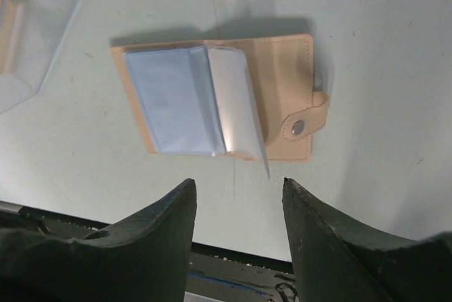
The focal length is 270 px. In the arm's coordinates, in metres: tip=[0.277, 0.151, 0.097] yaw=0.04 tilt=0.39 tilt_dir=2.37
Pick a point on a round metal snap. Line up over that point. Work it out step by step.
Round metal snap: pixel (299, 122)
Where the gripper would land: (267, 116)
Offset right in the image ≈ 0.026 m
Offset up in the image ≈ 0.007 m (measured parallel to the ground, though from here the point appears below the landing spot)
Image right, in the arm's axes = (cos(yaw), sin(yaw)) = (cos(0.04), sin(0.04)) = (0.999, 0.040)
Image up, in the arm's axes = (-sin(yaw), cos(yaw)) = (-0.040, 0.999)
Move = offset right × image right + offset up × image up = 0.026 × (0.999, 0.040) + 0.007 × (-0.040, 0.999) = (0.026, 0.008) m
New position = tip + move = (0.277, 0.151) + (0.026, 0.008) = (0.303, 0.159) m
Distance to move = √(0.026² + 0.008²) = 0.027 m
Already lined up (within 0.02 m)? 0.027 ≥ 0.02, so no
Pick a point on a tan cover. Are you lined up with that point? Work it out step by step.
Tan cover: pixel (279, 56)
Where the gripper would land: (267, 116)
Offset right in the image ≈ 0.006 m
Offset up in the image ≈ 0.048 m
Image right, in the arm's axes = (cos(yaw), sin(yaw)) = (cos(0.04), sin(0.04)) = (0.999, 0.040)
Image up, in the arm's axes = (-sin(yaw), cos(yaw)) = (-0.040, 0.999)
Move = offset right × image right + offset up × image up = 0.006 × (0.999, 0.040) + 0.048 × (-0.040, 0.999) = (0.004, 0.048) m
New position = tip + move = (0.277, 0.151) + (0.004, 0.048) = (0.281, 0.199) m
Distance to move = √(0.004² + 0.048²) = 0.048 m
Lined up (within 0.02 m)? 0.048 ≥ 0.02, so no
